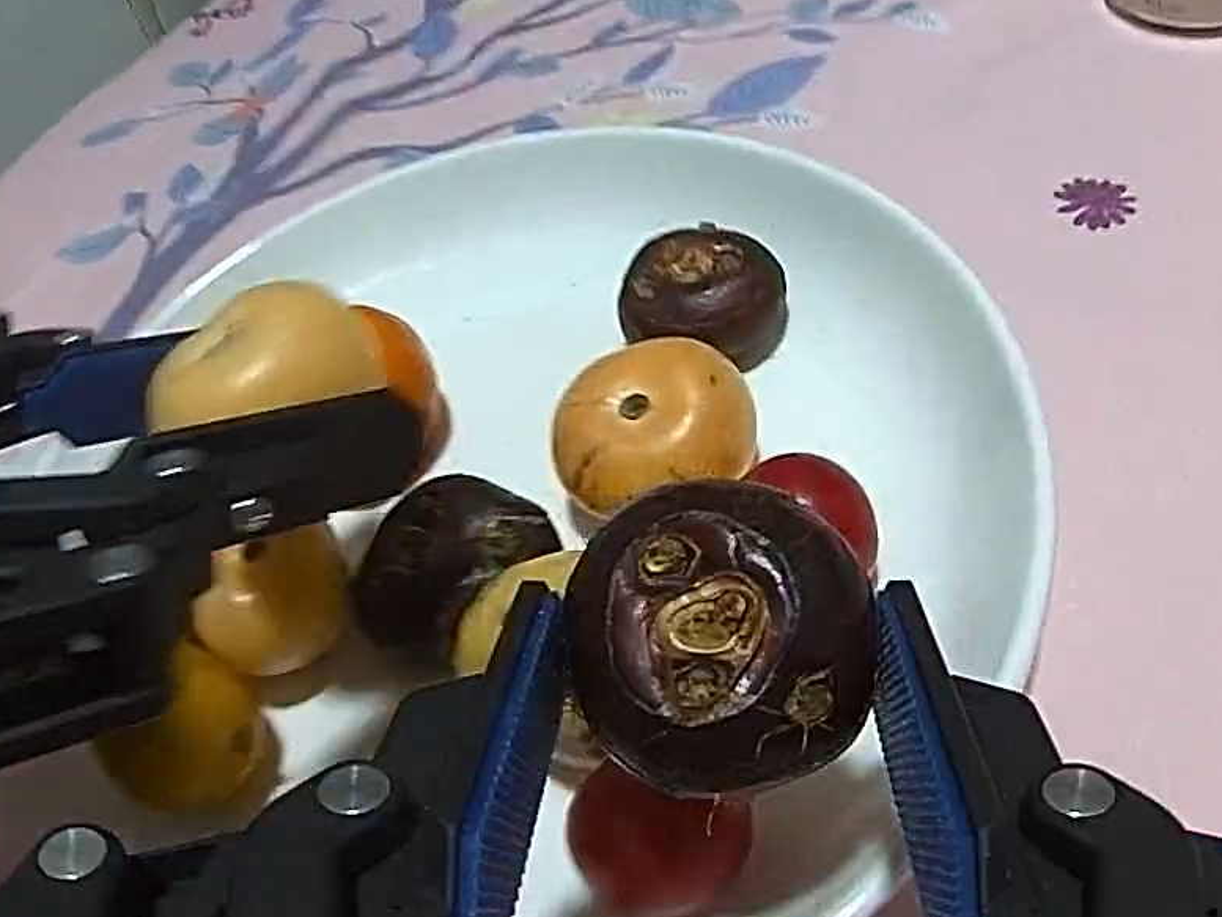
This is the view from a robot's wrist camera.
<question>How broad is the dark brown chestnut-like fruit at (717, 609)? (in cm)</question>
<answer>3.6</answer>
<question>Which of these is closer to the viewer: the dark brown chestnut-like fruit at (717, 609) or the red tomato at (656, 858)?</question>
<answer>dark brown chestnut-like fruit</answer>
